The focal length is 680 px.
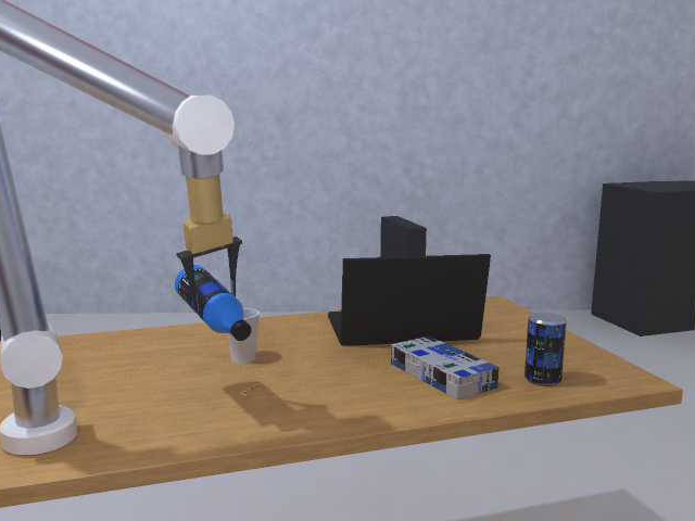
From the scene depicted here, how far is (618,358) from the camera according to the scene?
137.7cm

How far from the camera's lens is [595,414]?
118.6cm

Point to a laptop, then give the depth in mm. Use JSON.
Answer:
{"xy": [412, 299], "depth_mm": 1413}

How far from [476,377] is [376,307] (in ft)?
0.953

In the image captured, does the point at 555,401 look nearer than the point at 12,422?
No

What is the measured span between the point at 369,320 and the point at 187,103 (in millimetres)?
664

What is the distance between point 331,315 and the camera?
5.240 ft

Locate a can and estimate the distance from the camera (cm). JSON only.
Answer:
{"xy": [545, 348], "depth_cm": 122.1}

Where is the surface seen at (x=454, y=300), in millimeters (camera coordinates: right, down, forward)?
(224, 83, 1430)

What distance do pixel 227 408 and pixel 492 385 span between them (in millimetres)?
468

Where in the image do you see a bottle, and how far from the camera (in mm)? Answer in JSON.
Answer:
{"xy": [214, 304], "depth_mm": 1061}

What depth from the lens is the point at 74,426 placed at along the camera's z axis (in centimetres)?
102.1

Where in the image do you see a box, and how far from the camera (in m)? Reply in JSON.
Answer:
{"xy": [444, 367], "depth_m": 1.215}

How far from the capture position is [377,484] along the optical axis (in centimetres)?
217.7

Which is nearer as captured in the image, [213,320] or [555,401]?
[213,320]

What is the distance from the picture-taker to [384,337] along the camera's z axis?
56.60 inches

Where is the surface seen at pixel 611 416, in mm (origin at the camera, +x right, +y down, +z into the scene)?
(1027, 606, 2675)

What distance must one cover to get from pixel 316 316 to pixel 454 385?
523mm

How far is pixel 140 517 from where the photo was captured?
1986mm

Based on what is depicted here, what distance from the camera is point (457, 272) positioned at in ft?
4.615
